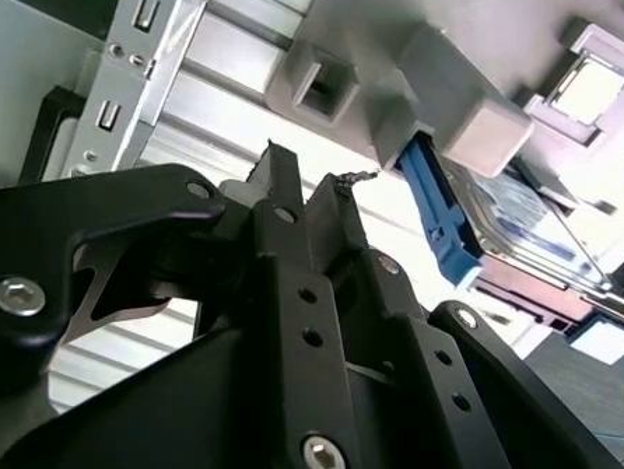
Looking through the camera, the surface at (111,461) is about 5.9 cm away.
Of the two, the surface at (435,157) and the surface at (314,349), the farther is the surface at (435,157).
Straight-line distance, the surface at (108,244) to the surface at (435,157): 25.1 cm.
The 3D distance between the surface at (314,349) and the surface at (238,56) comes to 29.5 cm.
